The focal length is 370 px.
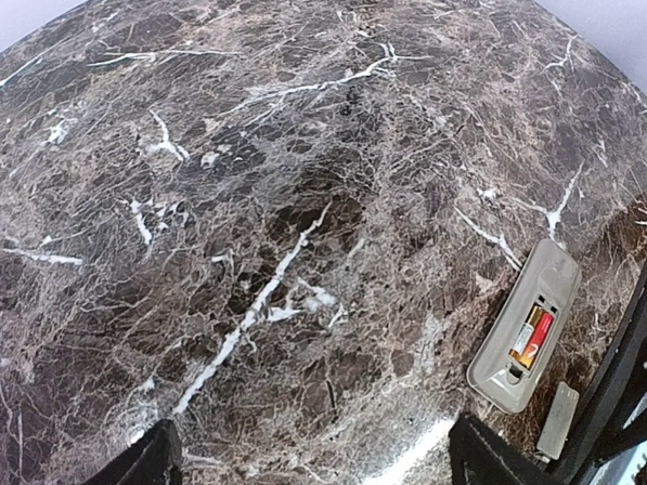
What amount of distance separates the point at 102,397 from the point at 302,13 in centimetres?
41.1

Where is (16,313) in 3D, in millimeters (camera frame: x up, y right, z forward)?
(-52, -224, 204)

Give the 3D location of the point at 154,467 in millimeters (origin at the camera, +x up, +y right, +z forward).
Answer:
(-54, -40, 71)

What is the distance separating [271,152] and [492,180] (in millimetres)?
184

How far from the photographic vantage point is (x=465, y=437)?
8.3 centimetres

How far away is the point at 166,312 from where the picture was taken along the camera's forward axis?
0.221 m

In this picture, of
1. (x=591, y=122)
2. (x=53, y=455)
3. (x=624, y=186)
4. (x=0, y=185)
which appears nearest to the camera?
(x=53, y=455)

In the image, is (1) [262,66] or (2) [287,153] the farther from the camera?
(1) [262,66]

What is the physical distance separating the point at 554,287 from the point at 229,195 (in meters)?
0.243

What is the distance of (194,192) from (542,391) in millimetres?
292

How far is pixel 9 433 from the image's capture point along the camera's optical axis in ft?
0.552

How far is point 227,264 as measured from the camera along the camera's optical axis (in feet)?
0.780

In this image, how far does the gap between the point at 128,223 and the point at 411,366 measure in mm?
217

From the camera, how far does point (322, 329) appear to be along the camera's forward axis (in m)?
0.227

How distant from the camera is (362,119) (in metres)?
0.300

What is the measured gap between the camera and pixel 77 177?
0.253m

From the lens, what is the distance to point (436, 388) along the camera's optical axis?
0.218 m

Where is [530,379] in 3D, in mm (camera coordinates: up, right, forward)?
(-88, 135, 205)

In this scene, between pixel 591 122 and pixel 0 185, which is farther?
pixel 591 122

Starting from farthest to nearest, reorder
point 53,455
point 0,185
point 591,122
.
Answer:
1. point 591,122
2. point 0,185
3. point 53,455

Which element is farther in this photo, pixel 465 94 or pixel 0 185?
pixel 465 94

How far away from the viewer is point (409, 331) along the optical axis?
0.761 feet

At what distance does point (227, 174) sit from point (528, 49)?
16.40 inches
